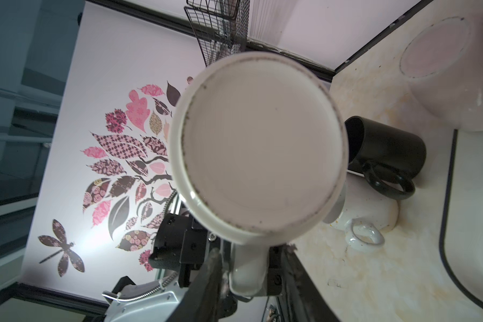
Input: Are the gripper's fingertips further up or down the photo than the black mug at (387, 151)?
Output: Down.
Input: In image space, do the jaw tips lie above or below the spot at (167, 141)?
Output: Below.
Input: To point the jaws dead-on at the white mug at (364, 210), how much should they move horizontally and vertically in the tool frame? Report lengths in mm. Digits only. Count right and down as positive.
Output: 166, 98
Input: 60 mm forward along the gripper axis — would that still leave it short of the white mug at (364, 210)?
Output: Yep.
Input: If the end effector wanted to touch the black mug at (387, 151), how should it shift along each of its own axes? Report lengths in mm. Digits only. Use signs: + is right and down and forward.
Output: 196, 25, 164
